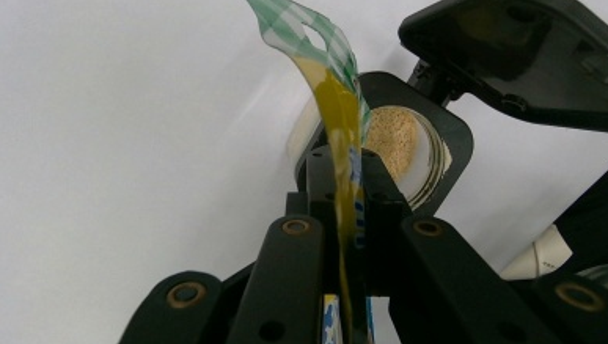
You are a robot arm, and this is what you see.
- Give me the range from the camera to pixel <217, 258>.
- 10.2 in
- Hey, which is nearer the camera, pixel <206, 93> or pixel <380, 181>?
- Pixel <380, 181>
- Answer this for the image: pixel <179, 289> closer to the camera than pixel <49, 225>? Write 1 for yes and 0 for no.
- 1
- Is the camera more than 4 in away from pixel <354, 5>? Write 1 for yes and 0 for no.
- 1
- From where this photo was taken, how far away is pixel <120, 88>?
- 8.5 in
